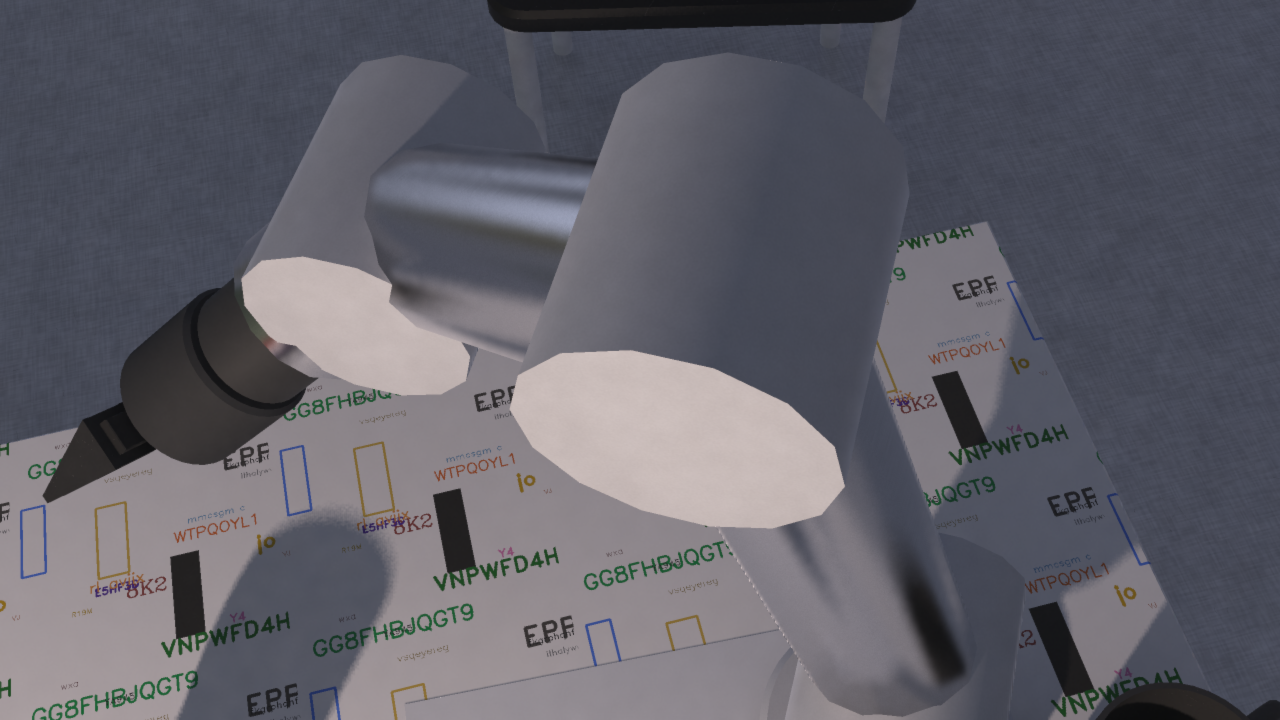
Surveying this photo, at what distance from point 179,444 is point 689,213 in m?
0.372

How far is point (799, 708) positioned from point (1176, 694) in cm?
19.4

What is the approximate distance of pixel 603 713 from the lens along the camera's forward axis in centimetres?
78.0

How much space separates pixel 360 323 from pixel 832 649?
0.233m

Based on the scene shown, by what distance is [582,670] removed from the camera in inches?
31.22

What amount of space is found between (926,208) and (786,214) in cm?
147.3

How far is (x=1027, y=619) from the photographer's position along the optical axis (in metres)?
0.799

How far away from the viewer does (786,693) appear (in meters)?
0.746

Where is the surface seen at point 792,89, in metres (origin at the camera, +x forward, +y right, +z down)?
(0.411, 0.045, -0.080)

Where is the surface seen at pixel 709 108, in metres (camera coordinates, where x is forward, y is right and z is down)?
(0.408, 0.020, -0.074)

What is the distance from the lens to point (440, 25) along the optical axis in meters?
2.024

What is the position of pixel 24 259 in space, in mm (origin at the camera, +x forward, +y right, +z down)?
(1831, -810, -132)

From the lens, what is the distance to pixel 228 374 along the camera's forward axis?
63.7cm

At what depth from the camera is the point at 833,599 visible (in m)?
0.515

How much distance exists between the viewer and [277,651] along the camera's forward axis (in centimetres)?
80.6

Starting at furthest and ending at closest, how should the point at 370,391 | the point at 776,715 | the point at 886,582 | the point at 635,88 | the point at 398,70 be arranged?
the point at 370,391 > the point at 776,715 > the point at 398,70 > the point at 886,582 > the point at 635,88

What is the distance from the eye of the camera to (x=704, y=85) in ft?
1.361

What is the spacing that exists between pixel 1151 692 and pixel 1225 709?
0.112 feet

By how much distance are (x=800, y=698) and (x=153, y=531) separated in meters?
0.430

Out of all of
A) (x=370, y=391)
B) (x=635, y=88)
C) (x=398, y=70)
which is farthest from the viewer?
(x=370, y=391)

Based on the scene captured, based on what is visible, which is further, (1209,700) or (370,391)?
(370,391)

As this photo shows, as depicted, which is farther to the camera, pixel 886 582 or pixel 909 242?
pixel 909 242
